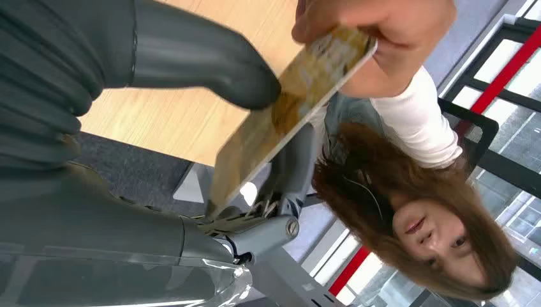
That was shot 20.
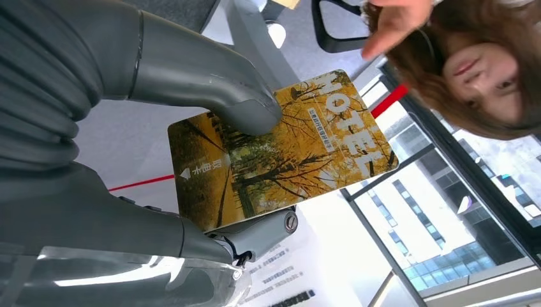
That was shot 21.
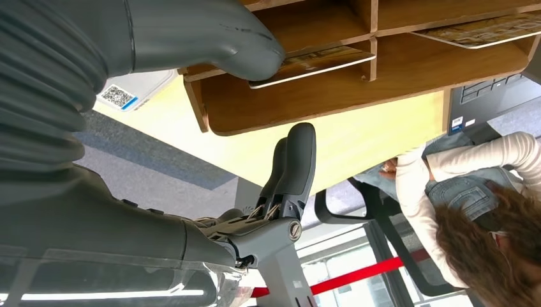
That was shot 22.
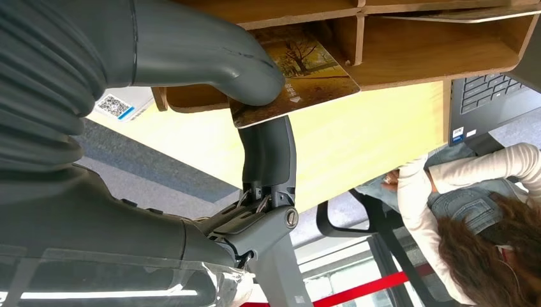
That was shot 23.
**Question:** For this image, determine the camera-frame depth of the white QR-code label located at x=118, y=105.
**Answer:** 0.26 m

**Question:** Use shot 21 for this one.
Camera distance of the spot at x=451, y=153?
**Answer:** 3.19 m

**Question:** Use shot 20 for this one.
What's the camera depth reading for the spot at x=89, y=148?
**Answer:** 1.21 m

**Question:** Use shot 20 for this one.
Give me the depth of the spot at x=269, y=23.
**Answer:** 0.46 m

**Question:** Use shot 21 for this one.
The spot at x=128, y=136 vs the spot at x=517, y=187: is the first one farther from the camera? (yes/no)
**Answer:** no

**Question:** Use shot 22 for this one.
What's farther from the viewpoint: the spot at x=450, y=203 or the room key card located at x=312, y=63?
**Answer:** the spot at x=450, y=203

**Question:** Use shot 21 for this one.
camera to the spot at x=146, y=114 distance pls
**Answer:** 1.95 m

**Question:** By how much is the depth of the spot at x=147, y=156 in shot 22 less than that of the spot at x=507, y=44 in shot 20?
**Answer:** 1.48 m

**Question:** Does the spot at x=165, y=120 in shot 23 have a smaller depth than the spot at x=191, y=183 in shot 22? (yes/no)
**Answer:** yes

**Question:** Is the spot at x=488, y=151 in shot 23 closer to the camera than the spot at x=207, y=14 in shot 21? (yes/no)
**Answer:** yes

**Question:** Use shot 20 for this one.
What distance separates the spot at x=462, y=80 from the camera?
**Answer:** 3.50 m

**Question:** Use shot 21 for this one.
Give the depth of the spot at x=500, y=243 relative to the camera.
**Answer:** 3.07 m

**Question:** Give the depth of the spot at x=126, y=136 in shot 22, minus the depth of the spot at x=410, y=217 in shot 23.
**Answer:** 0.71 m

